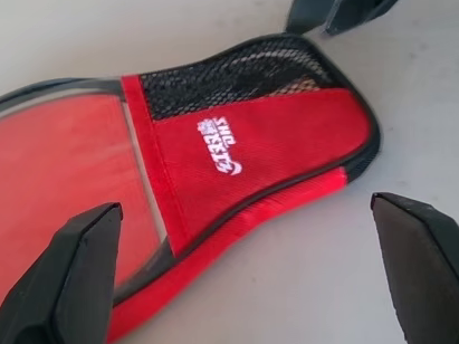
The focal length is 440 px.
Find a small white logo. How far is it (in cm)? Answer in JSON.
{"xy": [216, 131], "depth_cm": 26.2}
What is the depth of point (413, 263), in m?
0.100
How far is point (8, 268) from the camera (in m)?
0.233
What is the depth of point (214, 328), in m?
0.202
